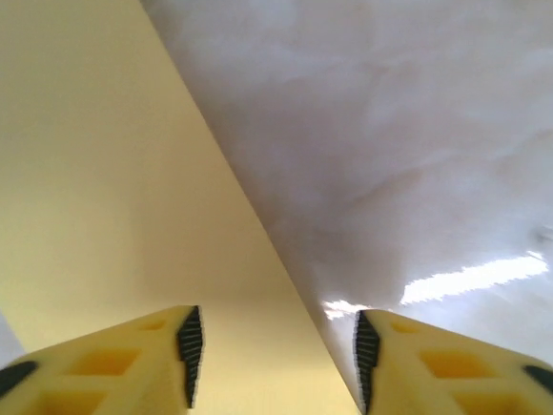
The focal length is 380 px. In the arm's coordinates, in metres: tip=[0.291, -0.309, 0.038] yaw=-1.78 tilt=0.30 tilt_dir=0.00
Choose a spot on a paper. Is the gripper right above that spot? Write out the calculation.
Paper: pixel (100, 196)
Going straight down, the gripper lands at: (283, 286)
Offset right in the image: about -0.058 m
Offset up in the image: about 0.028 m
Image right, in the arm's axes = (cos(yaw), sin(yaw)) = (cos(-1.78), sin(-1.78)) = (-0.208, -0.978)
Image up, in the arm's axes = (-sin(yaw), cos(yaw)) = (0.978, -0.208)
Move = offset right * image right + offset up * image up = -0.058 * (-0.208, -0.978) + 0.028 * (0.978, -0.208) = (0.039, 0.051) m
New position = tip + move = (0.291, -0.309) + (0.039, 0.051) = (0.330, -0.258) m
Length of the move = sqrt(0.039^2 + 0.051^2) = 0.064 m
Lined up (within 0.02 m)? 0.064 >= 0.02, so no
